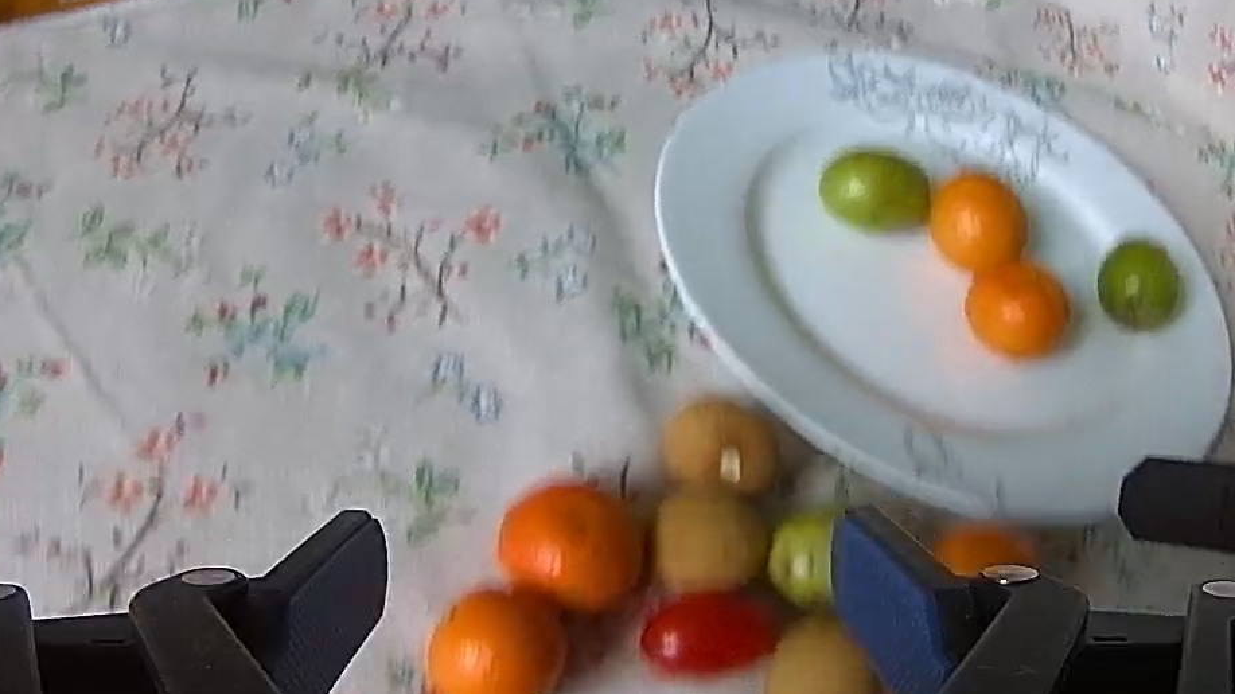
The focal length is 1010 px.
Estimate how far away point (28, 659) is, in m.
0.075
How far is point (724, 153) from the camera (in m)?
0.325
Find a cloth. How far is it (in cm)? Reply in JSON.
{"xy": [205, 234], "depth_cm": 28.7}
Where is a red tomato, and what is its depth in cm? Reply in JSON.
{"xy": [708, 630], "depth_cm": 20.8}
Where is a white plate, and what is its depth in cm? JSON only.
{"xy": [880, 393], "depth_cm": 27.1}
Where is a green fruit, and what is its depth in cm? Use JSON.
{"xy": [797, 558], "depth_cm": 22.1}
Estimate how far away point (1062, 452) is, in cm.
26.1
